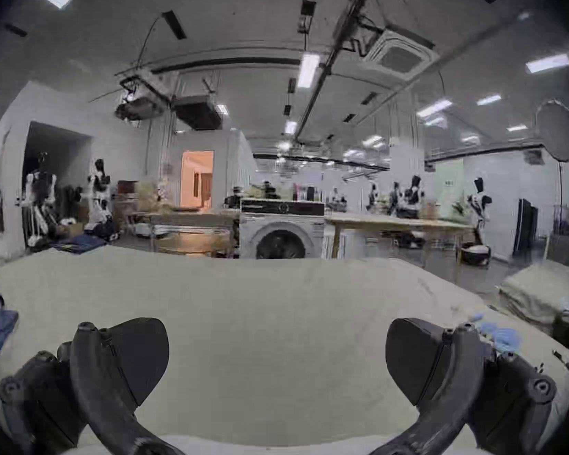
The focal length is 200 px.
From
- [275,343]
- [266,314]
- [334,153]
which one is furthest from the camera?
[334,153]

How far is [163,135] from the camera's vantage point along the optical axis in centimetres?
487.7

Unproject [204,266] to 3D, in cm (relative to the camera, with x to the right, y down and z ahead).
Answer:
(-32.8, 16.2, 75.0)

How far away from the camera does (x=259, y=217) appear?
4.236ft

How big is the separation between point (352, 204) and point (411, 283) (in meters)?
7.622

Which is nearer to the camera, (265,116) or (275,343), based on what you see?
(275,343)

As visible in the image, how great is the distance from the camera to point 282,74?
5.206 m

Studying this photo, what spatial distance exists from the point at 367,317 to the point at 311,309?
14.9 centimetres

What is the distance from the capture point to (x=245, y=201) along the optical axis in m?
1.289

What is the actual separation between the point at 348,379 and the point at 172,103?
6140 millimetres

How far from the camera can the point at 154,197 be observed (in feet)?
4.392

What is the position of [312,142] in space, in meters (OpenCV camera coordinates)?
(1.225, -3.665, 7.885)

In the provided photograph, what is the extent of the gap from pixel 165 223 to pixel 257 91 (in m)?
6.919

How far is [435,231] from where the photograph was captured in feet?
4.564

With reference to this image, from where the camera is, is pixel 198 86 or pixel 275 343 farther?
pixel 198 86

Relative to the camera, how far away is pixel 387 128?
6252mm

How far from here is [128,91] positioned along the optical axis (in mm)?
3272

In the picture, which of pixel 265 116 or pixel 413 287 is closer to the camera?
pixel 413 287

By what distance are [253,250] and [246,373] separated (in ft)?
3.585

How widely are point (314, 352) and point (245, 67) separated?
6987 millimetres

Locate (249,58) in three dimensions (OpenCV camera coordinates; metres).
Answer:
(-0.663, -3.371, 2.895)

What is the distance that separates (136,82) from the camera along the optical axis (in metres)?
3.231

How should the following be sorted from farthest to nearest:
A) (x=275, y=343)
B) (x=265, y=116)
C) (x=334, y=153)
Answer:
(x=334, y=153) > (x=265, y=116) > (x=275, y=343)
